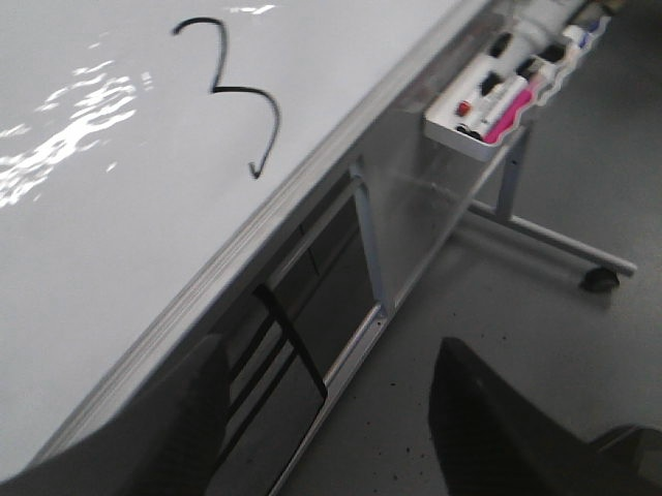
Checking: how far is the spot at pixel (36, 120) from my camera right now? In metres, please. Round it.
About 0.25 metres
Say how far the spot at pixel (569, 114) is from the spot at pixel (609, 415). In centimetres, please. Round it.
About 81 centimetres
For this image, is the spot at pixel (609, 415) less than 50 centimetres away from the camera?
No
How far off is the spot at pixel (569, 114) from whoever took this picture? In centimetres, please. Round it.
About 142 centimetres
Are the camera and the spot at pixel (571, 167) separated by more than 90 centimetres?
Yes
